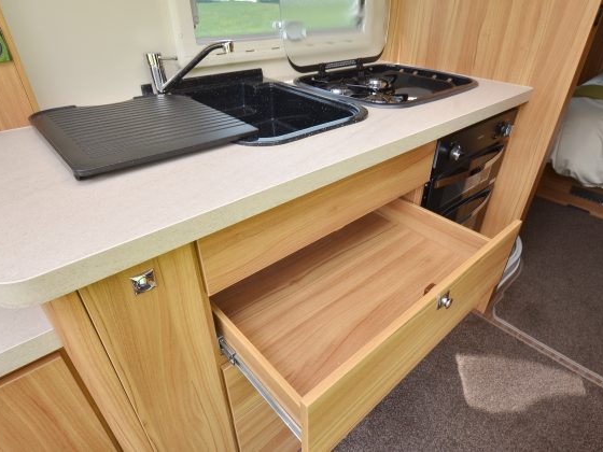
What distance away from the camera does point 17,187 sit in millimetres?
573

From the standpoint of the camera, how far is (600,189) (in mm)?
2068

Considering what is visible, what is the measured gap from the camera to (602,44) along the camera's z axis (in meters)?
2.67

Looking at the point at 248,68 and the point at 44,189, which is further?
the point at 248,68

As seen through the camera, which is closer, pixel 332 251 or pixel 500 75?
pixel 332 251

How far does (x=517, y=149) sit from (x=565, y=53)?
0.32 meters

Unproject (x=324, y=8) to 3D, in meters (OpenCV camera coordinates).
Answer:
(0.08, -0.77, 1.27)

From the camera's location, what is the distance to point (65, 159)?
602mm

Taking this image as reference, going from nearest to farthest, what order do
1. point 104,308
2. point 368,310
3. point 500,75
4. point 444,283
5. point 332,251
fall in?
point 104,308 → point 444,283 → point 368,310 → point 332,251 → point 500,75

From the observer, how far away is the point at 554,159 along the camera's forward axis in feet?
6.67

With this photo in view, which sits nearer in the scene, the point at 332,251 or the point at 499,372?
the point at 332,251

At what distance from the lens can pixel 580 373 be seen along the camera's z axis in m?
1.23

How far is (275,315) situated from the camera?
80 centimetres

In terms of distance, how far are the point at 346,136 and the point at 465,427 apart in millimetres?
987

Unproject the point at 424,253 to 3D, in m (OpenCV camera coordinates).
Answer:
(0.33, 0.07, 0.95)

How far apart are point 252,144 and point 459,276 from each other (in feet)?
1.55

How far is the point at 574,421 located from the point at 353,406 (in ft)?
3.26

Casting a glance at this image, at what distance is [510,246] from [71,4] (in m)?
1.16

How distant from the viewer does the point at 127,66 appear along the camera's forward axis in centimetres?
96

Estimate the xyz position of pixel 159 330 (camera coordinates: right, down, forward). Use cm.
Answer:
(-21, 16, 56)

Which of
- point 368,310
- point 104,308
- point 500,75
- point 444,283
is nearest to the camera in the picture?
point 104,308

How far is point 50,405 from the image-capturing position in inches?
21.8

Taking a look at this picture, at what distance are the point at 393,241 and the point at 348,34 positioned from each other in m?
0.85
